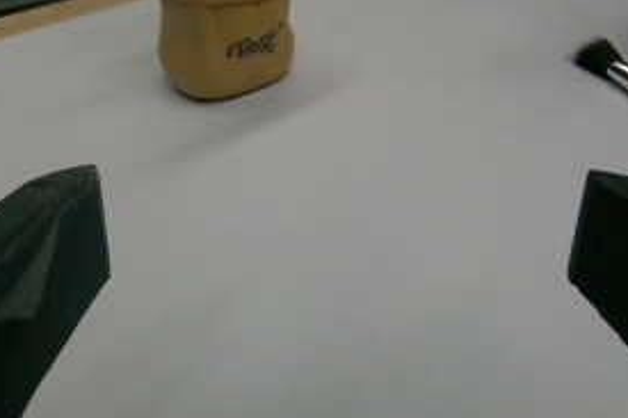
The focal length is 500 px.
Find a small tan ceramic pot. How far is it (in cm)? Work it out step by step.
Position in the image: (224, 46)
Edge pixels: (162, 18), (287, 14)
Apparent size = sqrt((287 - 162)**2 + (18 - 14)**2) = 125 px
Real size ~ 7.2 cm
Distance = focal length * real size / apparent size = 500 * 7.2 / 125 = 28.8 cm
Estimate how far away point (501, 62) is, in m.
0.338
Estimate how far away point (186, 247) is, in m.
0.210
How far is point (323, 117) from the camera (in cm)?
28.7
